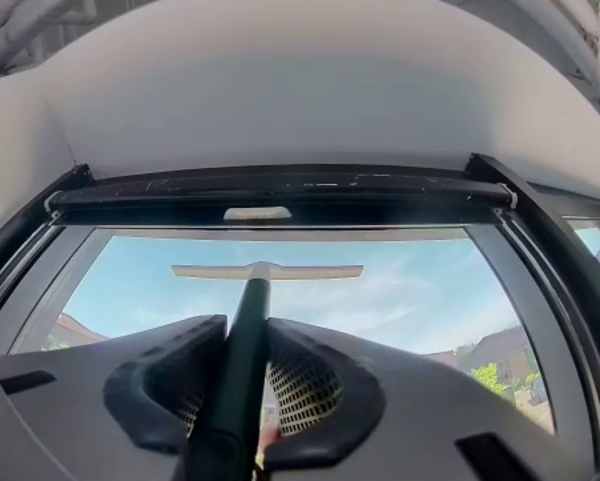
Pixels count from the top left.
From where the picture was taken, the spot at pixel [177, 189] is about 22.0 cm away.
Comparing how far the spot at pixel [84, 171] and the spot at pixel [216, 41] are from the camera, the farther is the spot at pixel [84, 171].
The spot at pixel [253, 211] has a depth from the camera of 22.7 cm.
